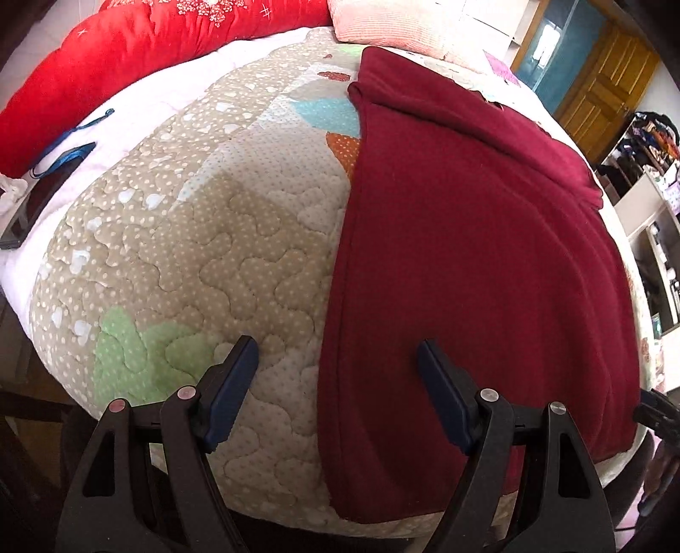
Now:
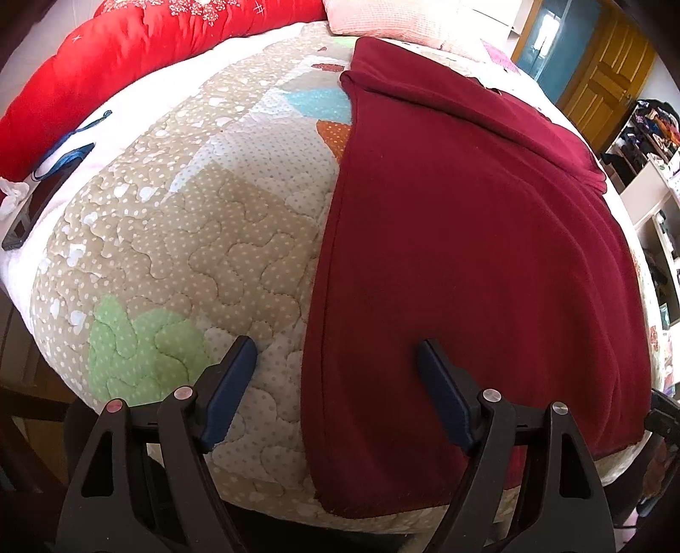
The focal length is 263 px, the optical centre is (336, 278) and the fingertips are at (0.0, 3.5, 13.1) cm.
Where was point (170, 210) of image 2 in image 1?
[178, 220]
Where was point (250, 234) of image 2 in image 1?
[262, 249]
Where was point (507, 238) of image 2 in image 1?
[507, 254]
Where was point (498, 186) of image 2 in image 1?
[500, 202]
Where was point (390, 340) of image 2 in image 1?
[398, 354]
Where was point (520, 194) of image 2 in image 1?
[520, 209]
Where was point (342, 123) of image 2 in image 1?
[351, 136]
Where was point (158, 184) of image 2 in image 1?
[165, 192]
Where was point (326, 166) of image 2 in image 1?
[337, 181]
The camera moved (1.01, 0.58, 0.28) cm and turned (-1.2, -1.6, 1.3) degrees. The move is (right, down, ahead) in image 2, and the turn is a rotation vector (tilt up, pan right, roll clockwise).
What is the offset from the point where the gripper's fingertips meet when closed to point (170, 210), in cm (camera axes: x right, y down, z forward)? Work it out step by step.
In image 1: (178, 220)
Lens distortion: too large to triangulate
Depth by eye ≈ 13.6 cm
Right of the camera ≈ -10.3 cm
Down from the camera ≈ -4.2 cm
Offset = (right, down, depth) − fingertips = (-10.3, -4.2, 13.6) − (0.0, 3.5, 13.1) = (-10.3, -7.7, 0.5) cm
Is that point where the fingertips would close? no
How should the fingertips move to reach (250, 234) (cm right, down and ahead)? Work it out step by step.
In image 1: (262, 249)
Lens distortion: too large to triangulate
Depth by eye ≈ 13.7 cm
Right of the camera ≈ -4.7 cm
Down from the camera ≈ -2.4 cm
Offset = (right, down, depth) − fingertips = (-4.7, -2.4, 13.7) − (0.0, 3.5, 13.1) = (-4.7, -5.9, 0.6) cm
Is that point where the fingertips would close? no
